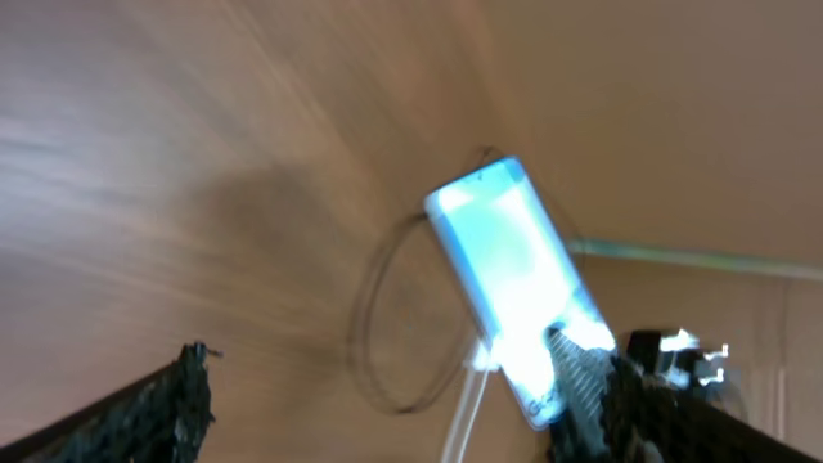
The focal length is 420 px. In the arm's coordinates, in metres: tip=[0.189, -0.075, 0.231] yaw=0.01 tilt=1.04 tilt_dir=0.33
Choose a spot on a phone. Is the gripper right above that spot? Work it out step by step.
Phone: pixel (498, 236)
Going straight down, the gripper lands at: (22, 247)
Gap right in the picture ≈ 0.168 m
Gap up in the picture ≈ 0.002 m
Picture right, in the arm's axes = (cos(yaw), sin(yaw)) = (cos(0.01), sin(0.01)) = (1.000, 0.010)
Picture up, in the arm's axes = (-sin(yaw), cos(yaw)) = (-0.010, 1.000)
Move = gap right × picture right + gap up × picture up = 0.168 × (1.000, 0.010) + 0.002 × (-0.010, 1.000) = (0.168, 0.004) m
Goal = tip + move = (0.189, -0.075) + (0.168, 0.004) = (0.357, -0.071) m
Length of the move = √(0.168² + 0.004²) = 0.168 m
Lined up (within 0.02 m)? 0.168 ≥ 0.02, so no
